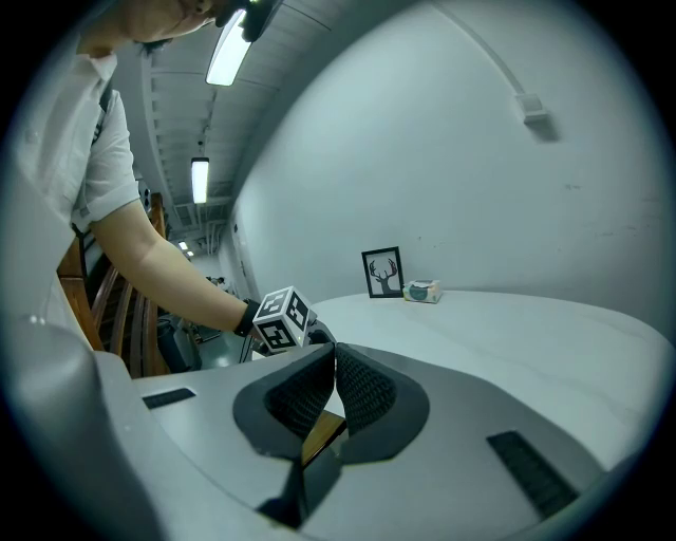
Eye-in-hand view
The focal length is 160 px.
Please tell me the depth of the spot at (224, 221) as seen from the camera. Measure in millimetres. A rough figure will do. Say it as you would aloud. three thousand two hundred ninety-three millimetres
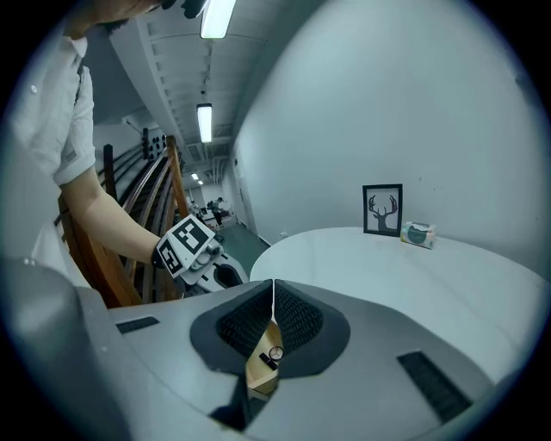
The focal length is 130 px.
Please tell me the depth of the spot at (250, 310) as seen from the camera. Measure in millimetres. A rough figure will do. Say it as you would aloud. seventy-seven millimetres
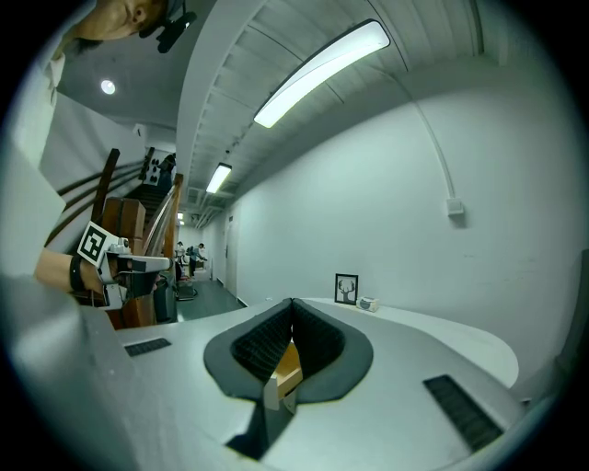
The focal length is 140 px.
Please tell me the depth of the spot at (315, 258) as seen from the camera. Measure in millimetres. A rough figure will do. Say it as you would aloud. one thousand two hundred thirty-four millimetres
